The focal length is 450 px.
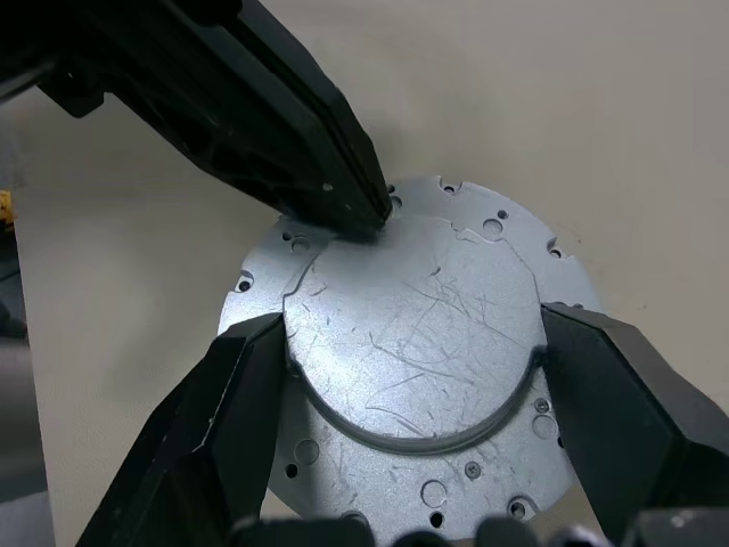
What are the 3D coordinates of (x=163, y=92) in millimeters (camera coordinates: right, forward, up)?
(-37, 85, 34)

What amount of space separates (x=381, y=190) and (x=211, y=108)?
38mm

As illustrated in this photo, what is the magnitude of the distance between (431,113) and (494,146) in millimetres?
25

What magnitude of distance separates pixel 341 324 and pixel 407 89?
0.101 metres

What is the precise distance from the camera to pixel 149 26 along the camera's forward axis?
0.074 metres

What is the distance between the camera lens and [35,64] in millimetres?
87

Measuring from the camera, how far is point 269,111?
7.8cm

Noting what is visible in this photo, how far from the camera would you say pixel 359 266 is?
10.5 cm

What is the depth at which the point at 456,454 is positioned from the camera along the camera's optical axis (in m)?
0.089

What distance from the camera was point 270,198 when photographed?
0.108 m

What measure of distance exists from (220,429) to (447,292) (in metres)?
0.058

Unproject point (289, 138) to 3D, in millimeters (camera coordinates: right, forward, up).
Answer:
(-12, 81, 24)

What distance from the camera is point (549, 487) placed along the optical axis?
8.6 centimetres

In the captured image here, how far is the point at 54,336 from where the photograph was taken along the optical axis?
0.129 metres

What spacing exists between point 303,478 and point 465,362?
4.0 centimetres

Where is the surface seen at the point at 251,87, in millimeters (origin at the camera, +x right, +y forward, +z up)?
(-18, 76, 32)

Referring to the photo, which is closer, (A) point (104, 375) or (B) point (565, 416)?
(B) point (565, 416)

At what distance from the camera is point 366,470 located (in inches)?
3.48

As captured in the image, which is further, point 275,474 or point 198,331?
point 198,331

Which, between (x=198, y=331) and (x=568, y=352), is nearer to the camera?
(x=568, y=352)

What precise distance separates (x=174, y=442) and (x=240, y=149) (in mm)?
57
